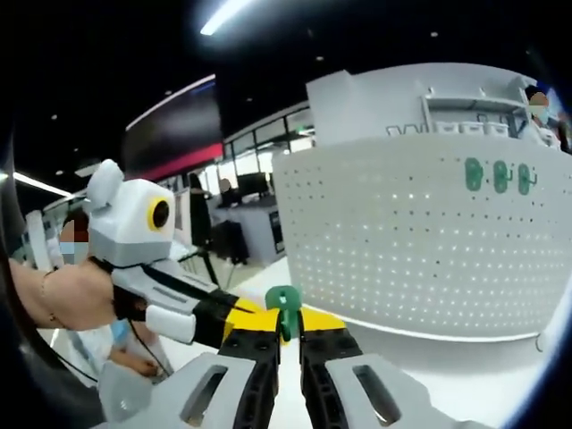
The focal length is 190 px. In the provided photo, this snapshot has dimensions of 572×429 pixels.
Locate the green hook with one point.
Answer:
(283, 302)

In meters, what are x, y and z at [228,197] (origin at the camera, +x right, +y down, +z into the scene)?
(-0.990, -0.390, 2.954)

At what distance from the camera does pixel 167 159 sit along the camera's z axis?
605 mm

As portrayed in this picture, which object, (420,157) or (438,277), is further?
(438,277)

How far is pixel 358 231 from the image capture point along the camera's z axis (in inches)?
12.10

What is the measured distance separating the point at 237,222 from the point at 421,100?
318.1cm

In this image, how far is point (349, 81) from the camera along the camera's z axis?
7.023ft

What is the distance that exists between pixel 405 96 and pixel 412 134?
8.725 ft

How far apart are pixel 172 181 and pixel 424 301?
4.041 meters

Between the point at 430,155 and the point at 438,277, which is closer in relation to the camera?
the point at 430,155

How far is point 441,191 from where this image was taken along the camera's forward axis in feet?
0.656

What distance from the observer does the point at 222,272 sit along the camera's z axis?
2.462 m

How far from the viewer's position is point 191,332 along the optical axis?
0.289 feet

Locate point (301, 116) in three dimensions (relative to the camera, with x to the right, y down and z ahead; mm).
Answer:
(251, -2132, 3447)

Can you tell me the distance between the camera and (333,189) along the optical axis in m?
0.315

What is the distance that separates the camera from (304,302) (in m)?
0.455

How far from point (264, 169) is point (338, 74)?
9.318 feet

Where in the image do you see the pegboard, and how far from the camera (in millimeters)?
(402,241), 260 millimeters

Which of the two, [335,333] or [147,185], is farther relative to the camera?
[147,185]
